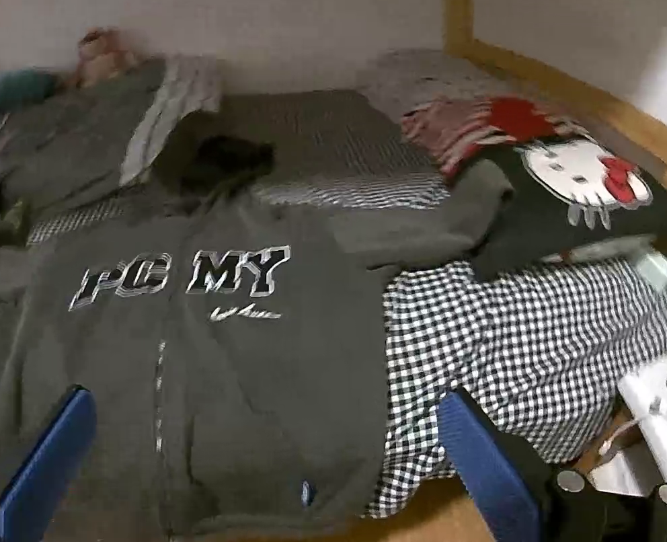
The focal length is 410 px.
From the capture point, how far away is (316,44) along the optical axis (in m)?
1.386

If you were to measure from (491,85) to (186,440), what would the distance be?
3.573 ft

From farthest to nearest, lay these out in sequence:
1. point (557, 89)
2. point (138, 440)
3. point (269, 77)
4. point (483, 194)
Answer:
point (269, 77)
point (557, 89)
point (483, 194)
point (138, 440)

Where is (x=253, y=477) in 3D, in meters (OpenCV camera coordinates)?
(-0.085, 0.236, 0.426)

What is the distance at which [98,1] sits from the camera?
1.130 metres

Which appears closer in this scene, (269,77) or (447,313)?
(447,313)

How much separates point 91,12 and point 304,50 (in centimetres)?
84.8

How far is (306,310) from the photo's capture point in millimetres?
522

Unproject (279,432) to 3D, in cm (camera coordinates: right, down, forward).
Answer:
(-5.7, 18.1, 43.9)

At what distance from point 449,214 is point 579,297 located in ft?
0.817

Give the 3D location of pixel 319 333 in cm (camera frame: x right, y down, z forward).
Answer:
(-1.7, 7.6, 50.0)

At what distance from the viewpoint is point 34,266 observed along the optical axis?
1.894ft

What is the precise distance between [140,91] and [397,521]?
1322mm

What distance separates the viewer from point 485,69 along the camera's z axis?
117.2 cm

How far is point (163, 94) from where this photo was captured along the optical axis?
1.029m

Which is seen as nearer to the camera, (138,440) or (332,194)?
(138,440)

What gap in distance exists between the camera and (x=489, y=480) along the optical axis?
0.287ft

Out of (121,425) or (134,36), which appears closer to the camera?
(121,425)

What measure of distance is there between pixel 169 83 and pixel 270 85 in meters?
0.476

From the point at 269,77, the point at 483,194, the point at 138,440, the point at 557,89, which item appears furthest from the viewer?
the point at 269,77

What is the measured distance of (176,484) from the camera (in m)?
0.407

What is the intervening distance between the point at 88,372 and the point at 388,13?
59.60 inches

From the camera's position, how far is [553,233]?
54.2 cm
